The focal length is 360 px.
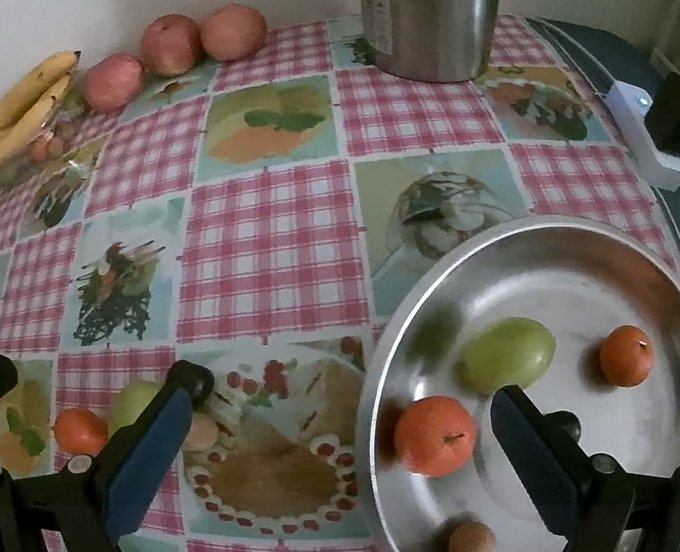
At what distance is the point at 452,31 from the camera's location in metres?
0.239

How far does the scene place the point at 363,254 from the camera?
22.2cm

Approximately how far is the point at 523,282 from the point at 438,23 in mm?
217

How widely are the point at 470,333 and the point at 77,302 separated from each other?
0.293m

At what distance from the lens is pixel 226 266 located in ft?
0.754

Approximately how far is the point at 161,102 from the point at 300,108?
17.3cm

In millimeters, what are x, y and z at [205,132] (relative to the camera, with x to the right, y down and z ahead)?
(-120, -129, 286)

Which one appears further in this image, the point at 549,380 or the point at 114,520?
the point at 549,380

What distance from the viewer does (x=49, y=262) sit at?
25.8cm

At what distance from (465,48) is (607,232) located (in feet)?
0.652

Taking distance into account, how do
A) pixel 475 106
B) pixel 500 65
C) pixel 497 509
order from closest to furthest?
1. pixel 497 509
2. pixel 475 106
3. pixel 500 65

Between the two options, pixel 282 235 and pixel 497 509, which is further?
pixel 282 235

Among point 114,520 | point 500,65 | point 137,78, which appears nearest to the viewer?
point 114,520

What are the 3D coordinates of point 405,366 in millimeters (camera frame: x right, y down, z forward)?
(33, 45, 173)

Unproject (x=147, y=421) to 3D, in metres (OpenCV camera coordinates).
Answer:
(-0.053, 0.039, 0.082)

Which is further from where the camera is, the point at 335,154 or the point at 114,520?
the point at 335,154

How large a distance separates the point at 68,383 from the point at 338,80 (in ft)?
1.142

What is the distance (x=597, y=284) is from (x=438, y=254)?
0.361 ft

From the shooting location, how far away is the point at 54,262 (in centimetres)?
25.7

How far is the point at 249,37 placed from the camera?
1.032 ft

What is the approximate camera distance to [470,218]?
0.223m

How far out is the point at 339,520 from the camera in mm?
160

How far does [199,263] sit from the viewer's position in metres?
0.233
